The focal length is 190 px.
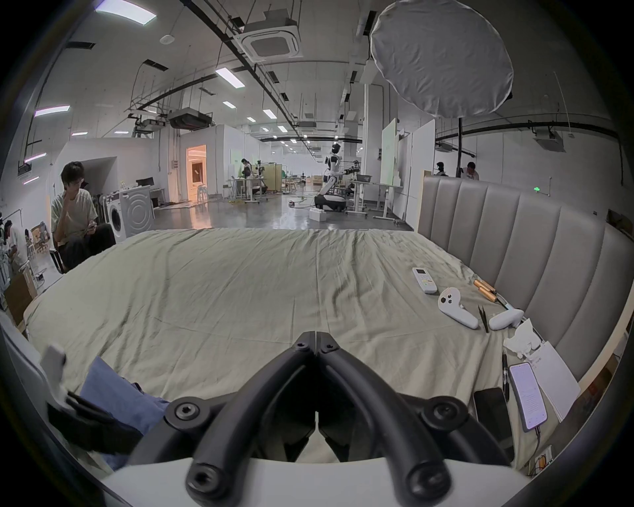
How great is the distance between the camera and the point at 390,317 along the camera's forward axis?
15.55 inches

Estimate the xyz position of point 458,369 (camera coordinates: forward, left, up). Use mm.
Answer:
(239, -266, -217)

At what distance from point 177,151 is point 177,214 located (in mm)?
3527

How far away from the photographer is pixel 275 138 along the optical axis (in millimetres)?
6235

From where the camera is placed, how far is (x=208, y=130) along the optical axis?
5.300 metres

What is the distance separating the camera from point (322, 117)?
6225 millimetres

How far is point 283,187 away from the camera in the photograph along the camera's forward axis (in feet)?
21.584

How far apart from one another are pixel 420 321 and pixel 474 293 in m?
0.267

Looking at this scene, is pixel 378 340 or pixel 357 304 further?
pixel 357 304

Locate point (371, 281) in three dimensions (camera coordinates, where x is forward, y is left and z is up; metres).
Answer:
(0.537, -0.161, -0.082)

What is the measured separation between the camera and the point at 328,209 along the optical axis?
4.136 m

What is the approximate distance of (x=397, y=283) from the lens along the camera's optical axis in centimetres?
52.5

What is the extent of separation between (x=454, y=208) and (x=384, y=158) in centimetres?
384.9

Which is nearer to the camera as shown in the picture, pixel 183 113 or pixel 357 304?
pixel 357 304

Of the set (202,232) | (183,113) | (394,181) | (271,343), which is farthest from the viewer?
(183,113)

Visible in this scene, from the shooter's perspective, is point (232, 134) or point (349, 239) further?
point (232, 134)

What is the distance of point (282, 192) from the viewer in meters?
6.467

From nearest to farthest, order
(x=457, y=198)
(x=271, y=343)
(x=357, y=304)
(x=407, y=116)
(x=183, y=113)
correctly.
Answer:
1. (x=271, y=343)
2. (x=357, y=304)
3. (x=457, y=198)
4. (x=183, y=113)
5. (x=407, y=116)

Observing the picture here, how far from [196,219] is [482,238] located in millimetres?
4665

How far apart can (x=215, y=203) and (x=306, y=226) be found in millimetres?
4155

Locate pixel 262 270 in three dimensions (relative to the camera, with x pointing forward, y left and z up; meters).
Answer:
(0.578, 0.175, -0.052)

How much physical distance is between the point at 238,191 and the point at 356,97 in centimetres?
550.2

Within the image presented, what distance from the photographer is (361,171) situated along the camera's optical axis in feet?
17.163
